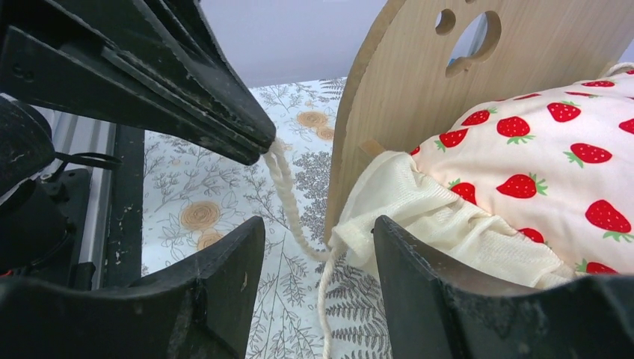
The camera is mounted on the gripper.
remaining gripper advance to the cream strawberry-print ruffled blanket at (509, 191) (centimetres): 2.2
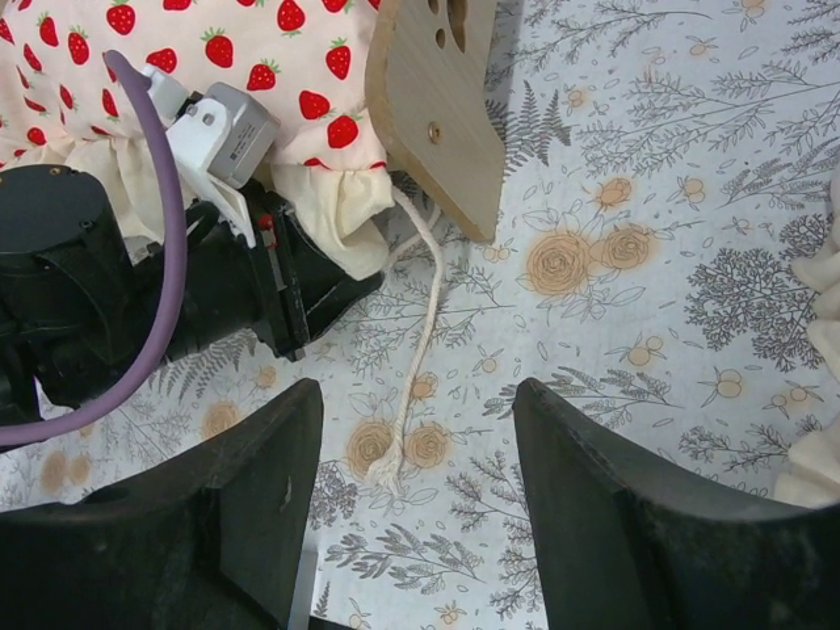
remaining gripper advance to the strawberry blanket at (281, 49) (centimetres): 23.8
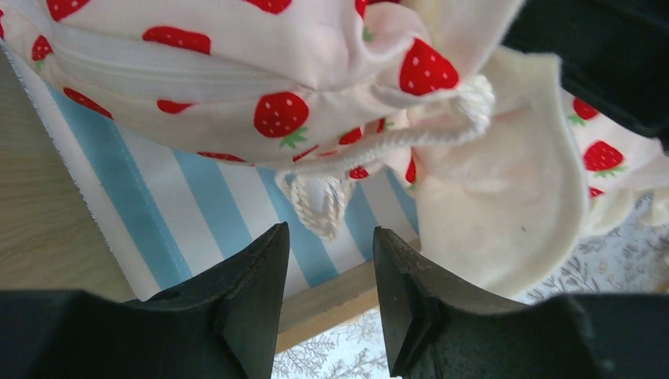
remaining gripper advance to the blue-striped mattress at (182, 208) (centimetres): 3.5
